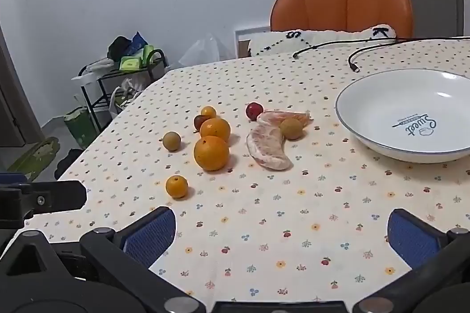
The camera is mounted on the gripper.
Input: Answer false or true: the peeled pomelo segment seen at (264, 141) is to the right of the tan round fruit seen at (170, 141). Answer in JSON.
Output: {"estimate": "true"}
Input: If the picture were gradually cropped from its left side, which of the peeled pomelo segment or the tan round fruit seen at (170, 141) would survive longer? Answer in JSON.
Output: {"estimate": "the peeled pomelo segment"}
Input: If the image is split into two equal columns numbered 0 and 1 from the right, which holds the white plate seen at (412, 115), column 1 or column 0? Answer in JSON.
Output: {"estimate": "column 0"}
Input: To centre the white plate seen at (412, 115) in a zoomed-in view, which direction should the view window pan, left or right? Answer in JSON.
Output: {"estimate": "right"}
